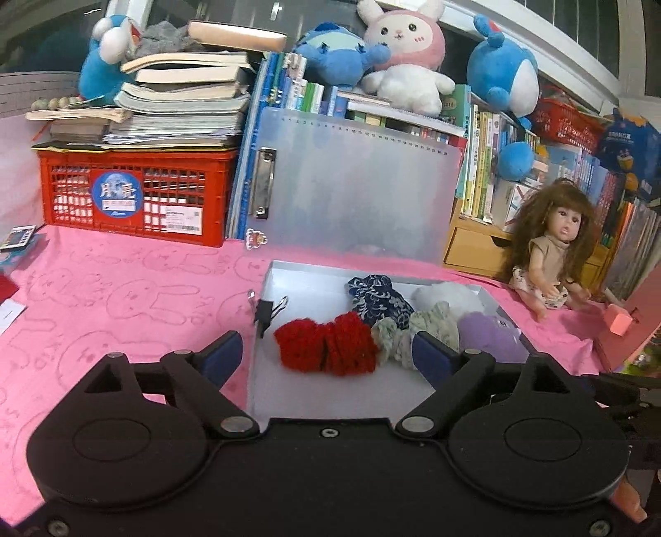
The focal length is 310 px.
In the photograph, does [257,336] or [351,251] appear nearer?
[257,336]

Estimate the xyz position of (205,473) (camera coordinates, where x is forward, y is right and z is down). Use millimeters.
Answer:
(43, -23, 39)

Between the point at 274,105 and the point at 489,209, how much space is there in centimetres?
44.6

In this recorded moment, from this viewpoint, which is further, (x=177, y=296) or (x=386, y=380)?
(x=177, y=296)

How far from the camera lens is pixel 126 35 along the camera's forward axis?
30.2 centimetres

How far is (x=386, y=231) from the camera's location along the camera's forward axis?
1.568ft

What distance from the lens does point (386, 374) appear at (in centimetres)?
26.4

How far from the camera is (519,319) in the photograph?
400 mm

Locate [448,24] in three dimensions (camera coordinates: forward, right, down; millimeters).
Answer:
(490, 260, -516)

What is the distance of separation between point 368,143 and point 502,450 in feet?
1.431

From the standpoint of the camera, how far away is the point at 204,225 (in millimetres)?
429

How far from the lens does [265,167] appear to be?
1.315 feet

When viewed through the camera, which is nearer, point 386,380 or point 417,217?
point 386,380

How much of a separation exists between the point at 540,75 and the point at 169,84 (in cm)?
80.5

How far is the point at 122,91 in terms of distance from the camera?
0.318 m

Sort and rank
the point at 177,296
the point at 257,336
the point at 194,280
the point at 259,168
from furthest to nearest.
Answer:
1. the point at 259,168
2. the point at 194,280
3. the point at 177,296
4. the point at 257,336

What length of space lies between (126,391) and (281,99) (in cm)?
41.2

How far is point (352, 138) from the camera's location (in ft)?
1.381

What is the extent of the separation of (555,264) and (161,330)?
59.9 centimetres

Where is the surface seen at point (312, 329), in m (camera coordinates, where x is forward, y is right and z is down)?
(0.247, -0.014, 0.056)

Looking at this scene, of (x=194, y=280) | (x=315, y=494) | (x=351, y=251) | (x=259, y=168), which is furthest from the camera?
(x=351, y=251)

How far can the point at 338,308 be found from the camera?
0.341m

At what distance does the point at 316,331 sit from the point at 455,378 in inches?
6.98
